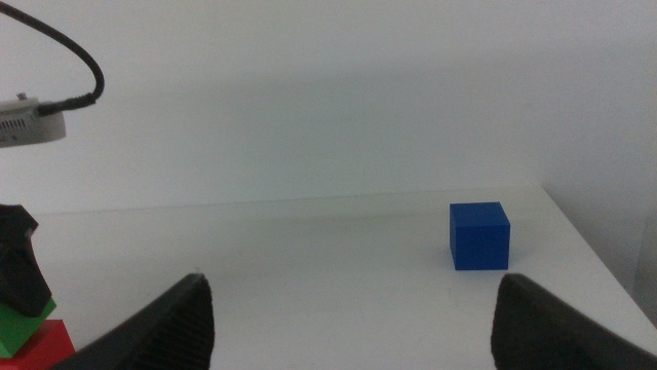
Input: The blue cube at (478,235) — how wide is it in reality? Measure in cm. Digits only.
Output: 5
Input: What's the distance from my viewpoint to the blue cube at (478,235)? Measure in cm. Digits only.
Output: 45
